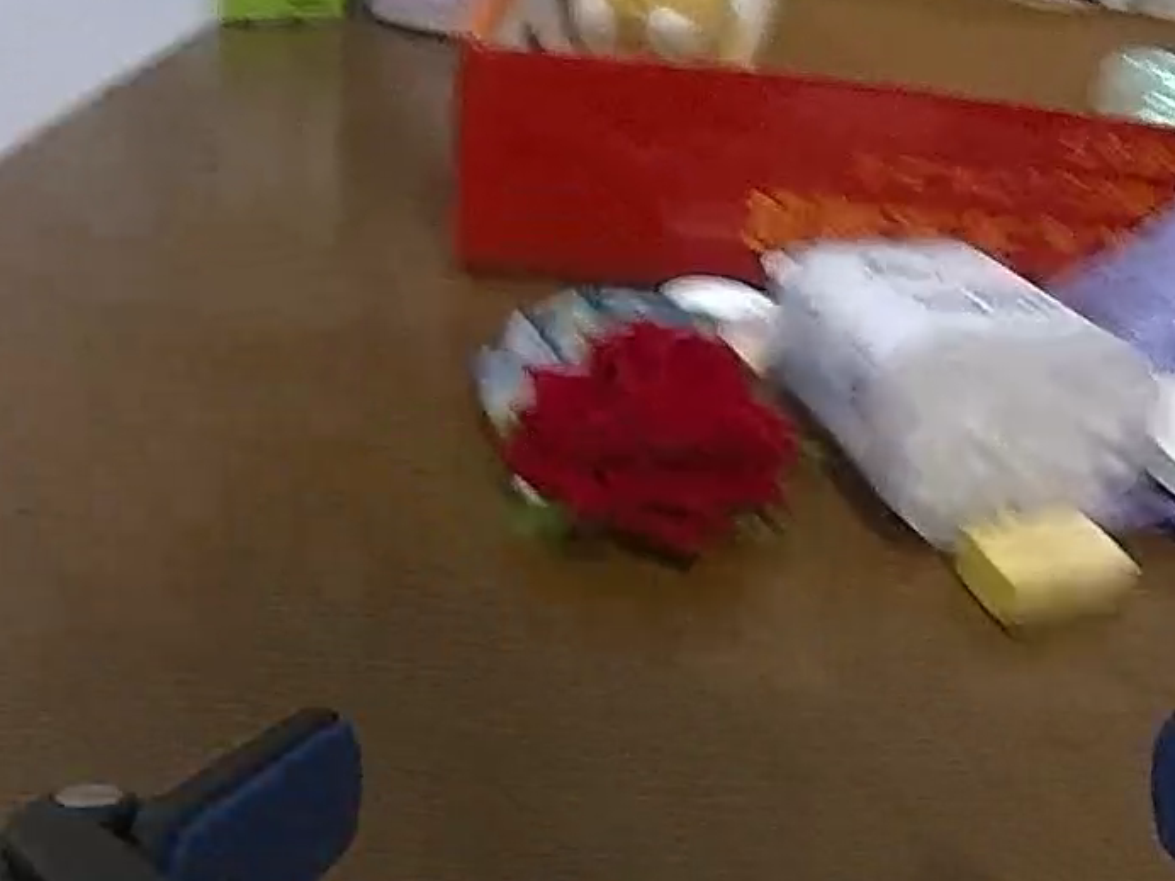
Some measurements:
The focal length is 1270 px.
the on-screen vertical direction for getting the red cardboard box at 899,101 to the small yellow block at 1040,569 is down
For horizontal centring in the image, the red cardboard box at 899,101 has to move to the left.
